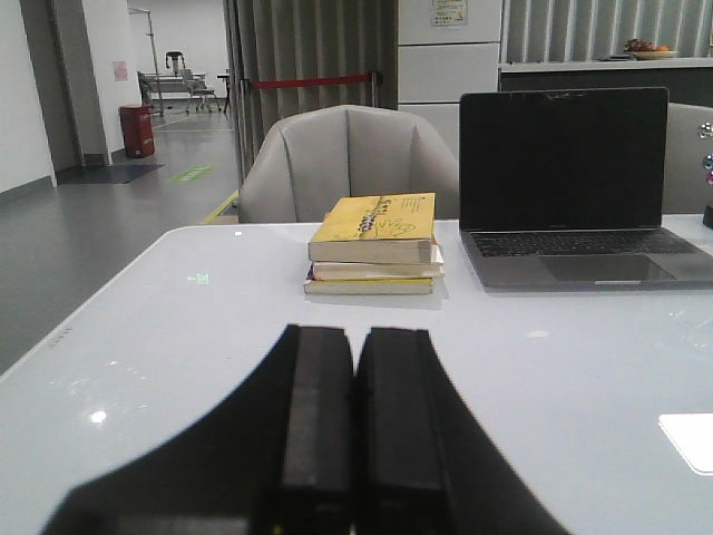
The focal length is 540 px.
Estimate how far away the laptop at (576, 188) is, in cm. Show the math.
Real size: about 29.3 cm
Edges: (461, 191), (662, 187)
Size in the image = sqrt((662 - 461)^2 + (191 - 187)^2) = 201 px
Depth = focal length * real size / size in the image = 540 * 29.3 / 201 = 78.7 cm
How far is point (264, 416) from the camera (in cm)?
8.2
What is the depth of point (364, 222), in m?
0.70
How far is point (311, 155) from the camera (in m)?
1.16
